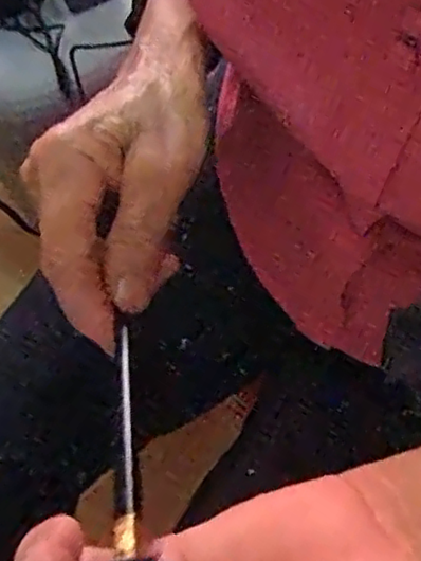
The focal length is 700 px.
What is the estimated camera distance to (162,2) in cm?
32.4

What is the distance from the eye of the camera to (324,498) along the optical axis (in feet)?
0.693

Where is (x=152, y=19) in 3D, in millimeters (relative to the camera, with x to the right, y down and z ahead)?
(-27, -123, 319)

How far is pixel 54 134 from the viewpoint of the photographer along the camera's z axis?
0.889 feet

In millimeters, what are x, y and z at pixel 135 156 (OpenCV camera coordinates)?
(-29, -49, 271)

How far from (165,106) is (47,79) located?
1.482ft

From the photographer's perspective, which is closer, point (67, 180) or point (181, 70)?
point (67, 180)

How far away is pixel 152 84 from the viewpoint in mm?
284

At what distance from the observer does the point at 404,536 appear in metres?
0.199

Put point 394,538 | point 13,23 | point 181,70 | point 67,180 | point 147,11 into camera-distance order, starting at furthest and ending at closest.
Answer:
point 13,23 → point 147,11 → point 181,70 → point 67,180 → point 394,538

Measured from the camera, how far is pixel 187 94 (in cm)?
28.6

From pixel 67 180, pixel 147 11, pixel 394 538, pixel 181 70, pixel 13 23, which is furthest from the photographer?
pixel 13 23

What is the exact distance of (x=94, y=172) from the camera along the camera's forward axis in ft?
0.882

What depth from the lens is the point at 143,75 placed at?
29.3 cm

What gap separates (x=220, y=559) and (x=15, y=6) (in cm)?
59.2

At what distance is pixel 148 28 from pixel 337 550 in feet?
0.773

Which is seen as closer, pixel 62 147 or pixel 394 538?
pixel 394 538

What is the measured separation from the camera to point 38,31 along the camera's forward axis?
0.664 metres

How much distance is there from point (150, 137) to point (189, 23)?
2.76 inches

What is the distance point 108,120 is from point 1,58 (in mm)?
449

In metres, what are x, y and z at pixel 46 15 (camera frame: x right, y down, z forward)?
(-0.161, -0.259, 0.665)

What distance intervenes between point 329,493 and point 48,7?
1.936 feet
